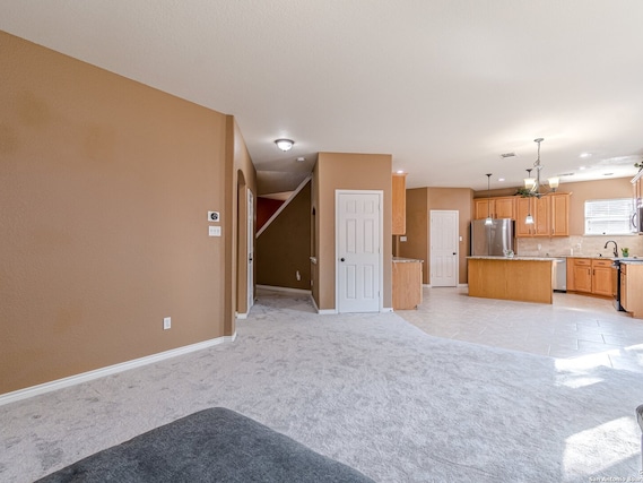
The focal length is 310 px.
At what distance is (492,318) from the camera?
5.00 metres

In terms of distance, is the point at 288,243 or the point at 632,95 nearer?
the point at 632,95

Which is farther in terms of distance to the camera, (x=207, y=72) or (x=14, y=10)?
(x=207, y=72)

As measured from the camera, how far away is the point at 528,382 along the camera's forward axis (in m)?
2.68

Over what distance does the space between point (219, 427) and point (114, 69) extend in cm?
333

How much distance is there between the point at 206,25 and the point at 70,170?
1707mm

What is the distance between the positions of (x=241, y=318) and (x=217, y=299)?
52.6 inches

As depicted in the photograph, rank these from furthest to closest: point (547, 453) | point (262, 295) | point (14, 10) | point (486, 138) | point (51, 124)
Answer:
point (262, 295) → point (486, 138) → point (51, 124) → point (14, 10) → point (547, 453)

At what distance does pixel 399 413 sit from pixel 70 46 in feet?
12.8

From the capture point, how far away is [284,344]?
3.78 meters

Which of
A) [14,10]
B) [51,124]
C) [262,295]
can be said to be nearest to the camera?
[14,10]

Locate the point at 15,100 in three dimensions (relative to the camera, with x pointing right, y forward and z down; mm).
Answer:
(-2391, 2466, -1104)

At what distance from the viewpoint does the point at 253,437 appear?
1.00 meters

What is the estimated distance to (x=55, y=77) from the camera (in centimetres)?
268

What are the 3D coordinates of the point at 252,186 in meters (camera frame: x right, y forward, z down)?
(-1.39, 6.35, -1.12)

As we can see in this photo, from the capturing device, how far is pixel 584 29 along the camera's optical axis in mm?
2298

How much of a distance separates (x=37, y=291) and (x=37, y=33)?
2.02 m

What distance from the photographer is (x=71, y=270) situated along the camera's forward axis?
2.75 m

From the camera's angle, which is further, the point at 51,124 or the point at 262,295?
the point at 262,295

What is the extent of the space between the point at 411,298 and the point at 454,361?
261 centimetres

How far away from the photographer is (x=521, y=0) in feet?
6.69

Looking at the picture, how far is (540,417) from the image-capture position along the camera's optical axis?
7.05ft

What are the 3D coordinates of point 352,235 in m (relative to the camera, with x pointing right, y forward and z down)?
(0.53, 5.42, -0.10)
